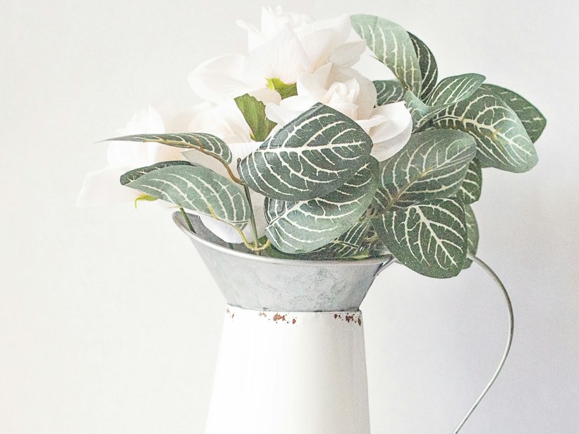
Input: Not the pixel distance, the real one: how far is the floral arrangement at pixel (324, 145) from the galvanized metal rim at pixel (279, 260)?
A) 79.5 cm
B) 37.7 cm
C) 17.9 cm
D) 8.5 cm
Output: D) 8.5 cm
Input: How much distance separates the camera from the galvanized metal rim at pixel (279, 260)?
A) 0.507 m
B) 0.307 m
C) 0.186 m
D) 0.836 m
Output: D) 0.836 m
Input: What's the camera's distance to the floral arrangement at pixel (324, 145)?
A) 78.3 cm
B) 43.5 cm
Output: A) 78.3 cm
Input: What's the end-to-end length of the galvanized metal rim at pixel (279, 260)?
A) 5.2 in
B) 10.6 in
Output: A) 5.2 in
